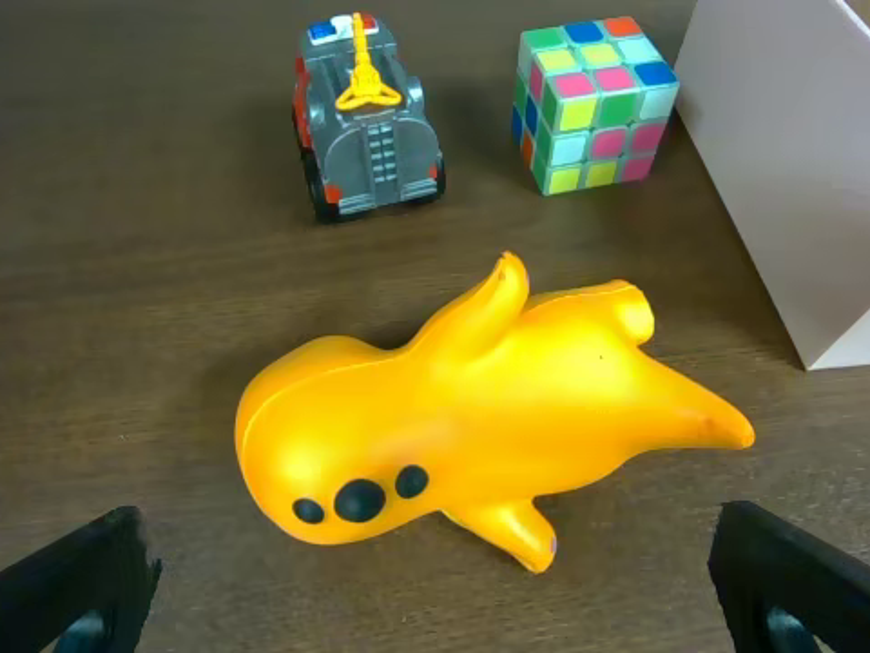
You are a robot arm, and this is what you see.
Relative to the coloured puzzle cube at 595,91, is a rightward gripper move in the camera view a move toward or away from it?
toward
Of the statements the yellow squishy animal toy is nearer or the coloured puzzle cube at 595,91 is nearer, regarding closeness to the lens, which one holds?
the yellow squishy animal toy is nearer
